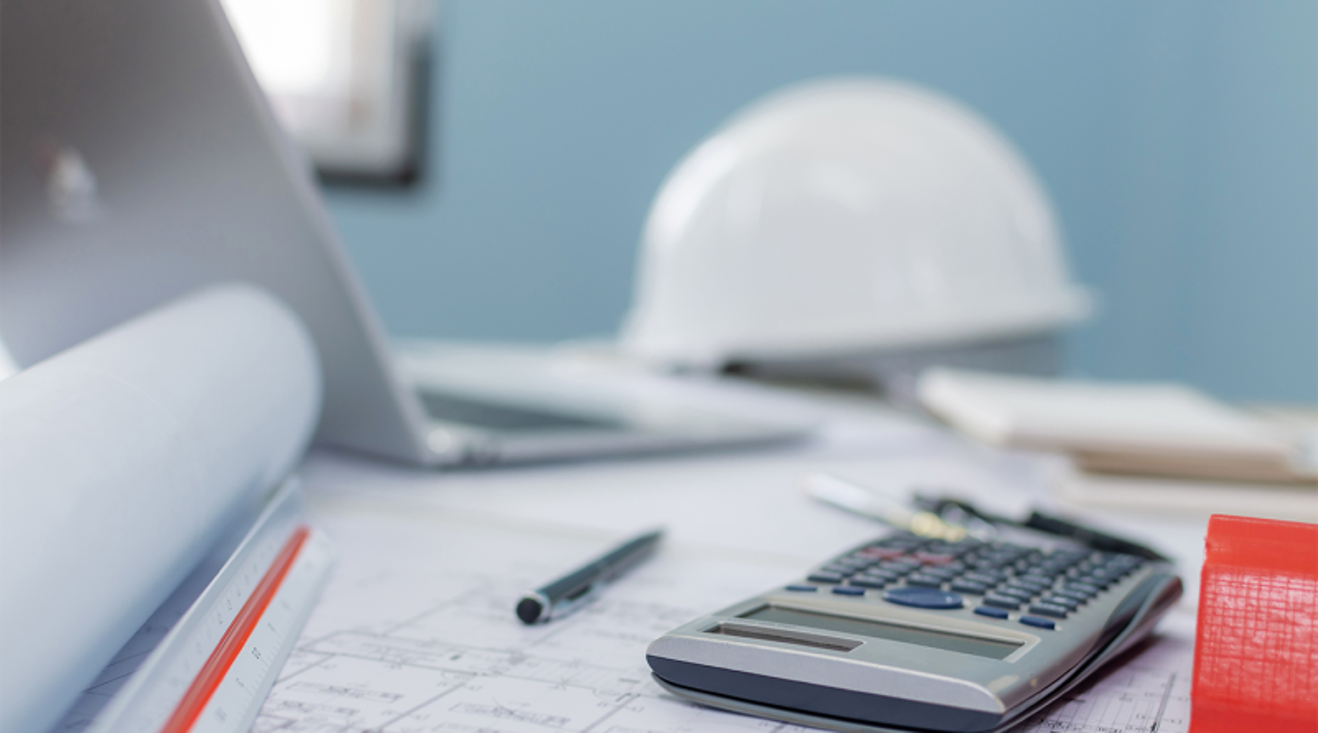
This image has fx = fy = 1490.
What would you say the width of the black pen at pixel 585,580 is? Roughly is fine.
It's about 9 mm across.
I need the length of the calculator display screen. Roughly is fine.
It's about 69 mm long.
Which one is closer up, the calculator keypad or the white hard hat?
That's the calculator keypad.
